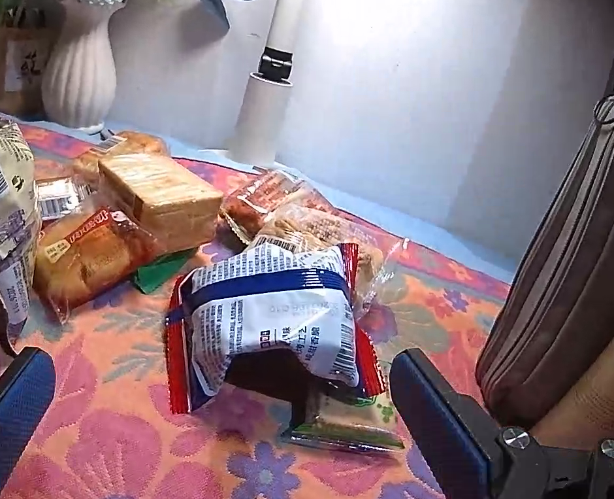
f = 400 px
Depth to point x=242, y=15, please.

414 mm

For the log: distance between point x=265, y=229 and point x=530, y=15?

433 mm

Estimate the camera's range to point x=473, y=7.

385 mm

